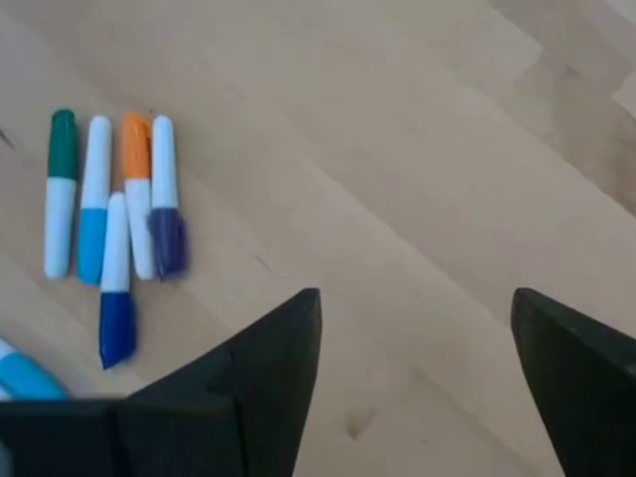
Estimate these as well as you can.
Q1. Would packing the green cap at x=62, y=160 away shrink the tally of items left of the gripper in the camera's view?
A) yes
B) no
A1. A

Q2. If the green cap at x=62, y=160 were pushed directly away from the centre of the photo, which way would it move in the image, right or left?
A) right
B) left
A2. B

